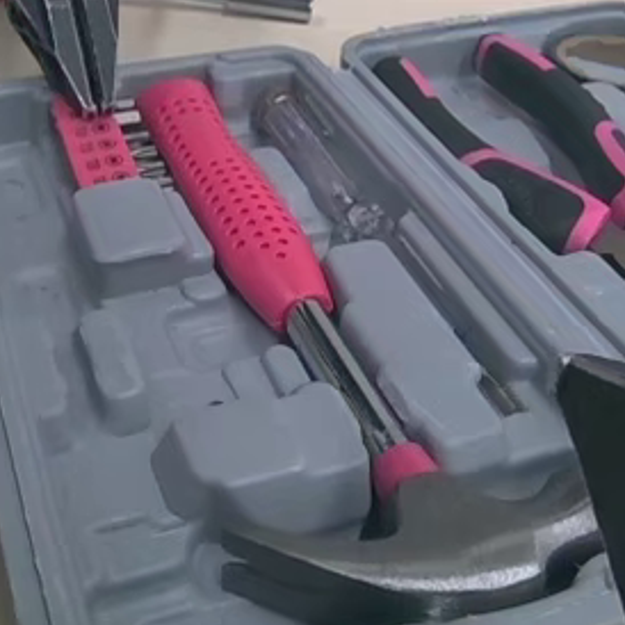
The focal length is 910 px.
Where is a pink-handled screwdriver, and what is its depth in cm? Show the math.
Pixel: (265, 254)
Edge pixels: (250, 305), (318, 264)
Size in the image = √((318 − 250)² + (305 − 264)²) = 79 px
Real size ≈ 1.8 cm
Depth = focal length × real size ÷ size in the image = 910 × 1.8 ÷ 79 = 20.7 cm
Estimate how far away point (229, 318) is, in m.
0.201
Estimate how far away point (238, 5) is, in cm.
34.3
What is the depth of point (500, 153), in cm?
23.6
